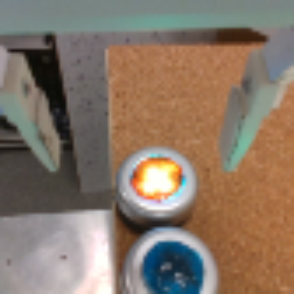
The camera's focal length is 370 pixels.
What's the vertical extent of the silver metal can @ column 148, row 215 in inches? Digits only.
1.5
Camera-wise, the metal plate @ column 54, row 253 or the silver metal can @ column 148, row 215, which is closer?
silver metal can
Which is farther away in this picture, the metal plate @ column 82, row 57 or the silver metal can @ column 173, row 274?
metal plate
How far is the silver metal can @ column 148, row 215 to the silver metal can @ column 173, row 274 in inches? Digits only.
2.0
